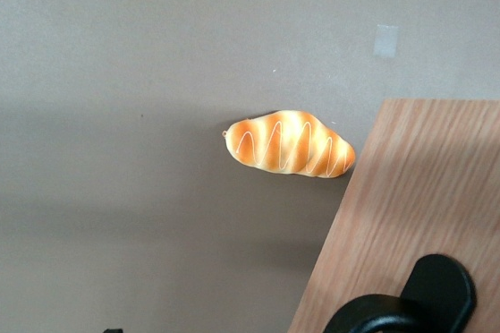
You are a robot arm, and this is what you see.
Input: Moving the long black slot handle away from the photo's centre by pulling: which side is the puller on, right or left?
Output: Right
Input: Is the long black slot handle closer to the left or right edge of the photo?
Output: Right
